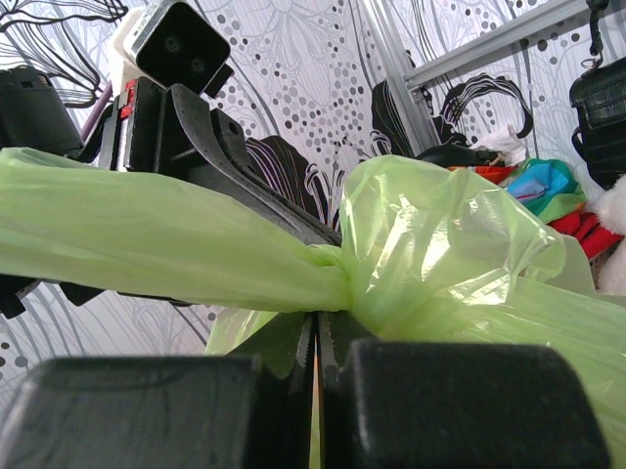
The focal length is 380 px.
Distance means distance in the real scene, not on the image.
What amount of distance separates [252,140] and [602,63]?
0.532m

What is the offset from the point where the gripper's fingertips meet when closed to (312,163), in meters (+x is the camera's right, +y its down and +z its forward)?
(-0.004, -0.167, 0.594)

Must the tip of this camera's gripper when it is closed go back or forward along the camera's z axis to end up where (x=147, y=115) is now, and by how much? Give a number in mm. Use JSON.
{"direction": "forward", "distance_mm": 30}

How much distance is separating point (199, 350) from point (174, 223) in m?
0.622

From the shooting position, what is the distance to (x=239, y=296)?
106 millimetres

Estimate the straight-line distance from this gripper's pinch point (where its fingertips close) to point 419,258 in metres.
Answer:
0.042

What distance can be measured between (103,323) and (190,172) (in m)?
0.531

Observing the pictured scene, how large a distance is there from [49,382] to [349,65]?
0.819 m

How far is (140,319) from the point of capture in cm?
62.3

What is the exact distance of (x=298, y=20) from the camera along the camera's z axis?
0.703m

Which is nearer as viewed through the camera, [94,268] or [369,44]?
[94,268]

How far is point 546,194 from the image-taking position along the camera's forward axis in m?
0.591

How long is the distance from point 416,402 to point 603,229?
1.965 feet

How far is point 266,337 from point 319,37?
75.8cm

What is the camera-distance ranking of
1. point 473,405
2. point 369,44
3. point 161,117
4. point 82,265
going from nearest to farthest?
point 473,405 < point 82,265 < point 161,117 < point 369,44

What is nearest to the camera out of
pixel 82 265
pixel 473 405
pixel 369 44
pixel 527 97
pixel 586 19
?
pixel 473 405

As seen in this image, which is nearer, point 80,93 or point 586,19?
point 586,19

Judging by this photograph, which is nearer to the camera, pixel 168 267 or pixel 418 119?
pixel 168 267

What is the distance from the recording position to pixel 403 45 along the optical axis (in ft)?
2.502

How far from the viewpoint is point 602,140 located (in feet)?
1.608

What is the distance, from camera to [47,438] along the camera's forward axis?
0.099 feet

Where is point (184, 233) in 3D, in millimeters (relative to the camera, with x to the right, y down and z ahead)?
(-36, -2, 105)

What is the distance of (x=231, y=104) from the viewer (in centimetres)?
66.1

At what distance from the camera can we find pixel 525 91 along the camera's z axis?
2.026 ft

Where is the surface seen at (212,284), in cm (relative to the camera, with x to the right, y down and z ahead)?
(-2.8, 1.2, 10.5)

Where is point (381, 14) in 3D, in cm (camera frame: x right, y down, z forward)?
(13.4, -44.8, 74.6)

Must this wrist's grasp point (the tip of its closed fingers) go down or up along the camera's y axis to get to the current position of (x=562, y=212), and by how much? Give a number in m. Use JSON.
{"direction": "up", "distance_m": 0.060}
